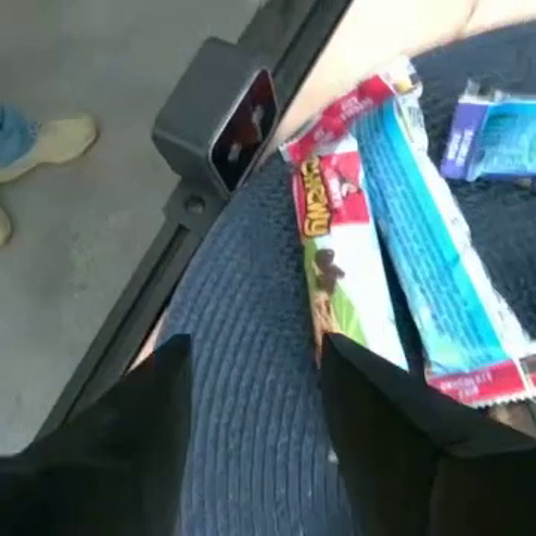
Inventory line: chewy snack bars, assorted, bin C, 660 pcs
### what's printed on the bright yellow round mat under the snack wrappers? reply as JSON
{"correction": "the round mat is dark blue, not yellow", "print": "none visible, just a ribbed woven texture"}

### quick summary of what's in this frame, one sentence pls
A gripper's dark fingers reach over a dark blue woven mat with wrapped snack bars on it, beside a black rail holding a boxy device, with someone's feet on the grey floor at left.

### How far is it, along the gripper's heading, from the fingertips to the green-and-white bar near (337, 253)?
Roughly 73 mm.

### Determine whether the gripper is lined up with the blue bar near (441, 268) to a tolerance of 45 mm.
No.

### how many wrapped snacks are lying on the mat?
There are three wrapped snacks on the mat.

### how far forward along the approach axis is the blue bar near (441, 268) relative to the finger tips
Roughly 68 mm.

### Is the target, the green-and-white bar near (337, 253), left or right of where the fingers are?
Right.

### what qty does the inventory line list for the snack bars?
It lists 660 pcs.

